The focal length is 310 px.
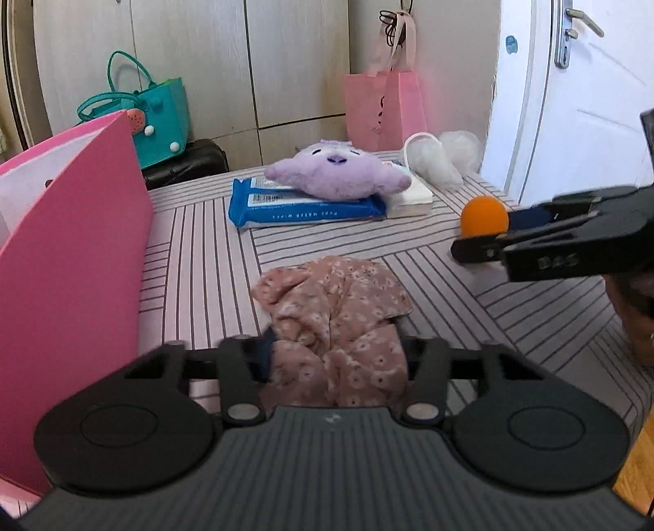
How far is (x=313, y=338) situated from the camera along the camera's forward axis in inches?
4.80

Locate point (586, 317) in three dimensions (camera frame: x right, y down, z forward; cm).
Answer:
(19.0, 4.8, 16.3)

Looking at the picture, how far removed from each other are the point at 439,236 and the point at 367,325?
14.2 centimetres

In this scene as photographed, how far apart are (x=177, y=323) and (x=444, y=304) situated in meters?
0.170

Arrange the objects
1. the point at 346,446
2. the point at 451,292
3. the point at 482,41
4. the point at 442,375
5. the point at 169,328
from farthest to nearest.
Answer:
the point at 482,41
the point at 451,292
the point at 169,328
the point at 442,375
the point at 346,446

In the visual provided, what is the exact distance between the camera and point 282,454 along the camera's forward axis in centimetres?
4.6

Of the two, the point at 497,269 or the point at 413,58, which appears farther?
the point at 413,58

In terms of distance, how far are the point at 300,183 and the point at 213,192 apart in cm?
12.4

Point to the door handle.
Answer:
(586, 20)

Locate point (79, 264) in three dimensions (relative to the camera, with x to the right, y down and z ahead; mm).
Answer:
(-115, 6, 104)

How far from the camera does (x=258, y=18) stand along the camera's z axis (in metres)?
0.715

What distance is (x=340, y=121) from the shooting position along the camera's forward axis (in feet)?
3.461

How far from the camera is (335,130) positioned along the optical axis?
1070 millimetres

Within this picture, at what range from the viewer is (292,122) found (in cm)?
98.7

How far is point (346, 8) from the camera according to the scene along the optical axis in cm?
79.1

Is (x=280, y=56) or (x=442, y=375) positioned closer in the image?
(x=442, y=375)

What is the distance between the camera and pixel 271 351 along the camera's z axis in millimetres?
111

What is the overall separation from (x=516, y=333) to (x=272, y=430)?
16.8 cm
